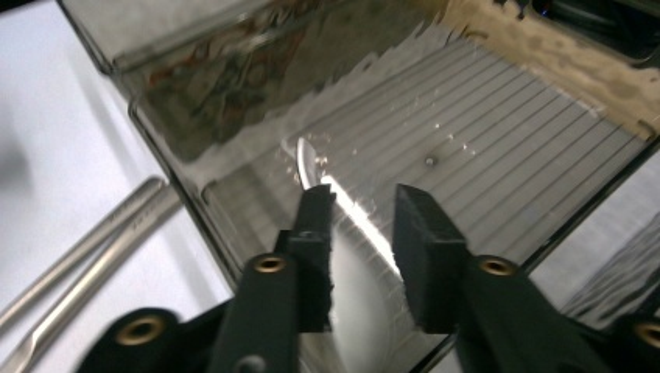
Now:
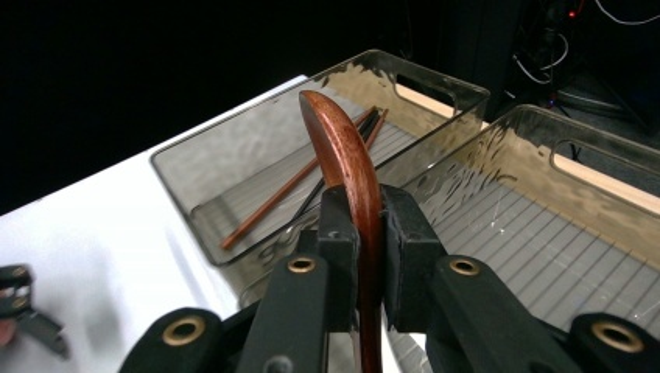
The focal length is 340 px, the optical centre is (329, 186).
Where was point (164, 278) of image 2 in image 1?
[79, 127]
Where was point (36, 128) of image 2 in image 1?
out of view
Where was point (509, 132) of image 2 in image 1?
out of view
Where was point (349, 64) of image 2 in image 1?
out of view
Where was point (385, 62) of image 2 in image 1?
out of view
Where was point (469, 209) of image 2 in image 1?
[429, 63]
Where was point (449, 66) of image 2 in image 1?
out of view
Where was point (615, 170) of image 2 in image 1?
hidden
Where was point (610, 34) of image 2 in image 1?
out of view
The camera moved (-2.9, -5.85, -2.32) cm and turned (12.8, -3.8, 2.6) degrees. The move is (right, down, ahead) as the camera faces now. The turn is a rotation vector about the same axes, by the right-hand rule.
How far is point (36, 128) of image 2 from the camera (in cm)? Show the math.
In image 1: out of view, so can't triangulate
Depth ≈ 55.2 cm
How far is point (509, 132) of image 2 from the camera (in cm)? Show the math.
In image 1: out of view, so can't triangulate
Depth ≈ 27.8 cm
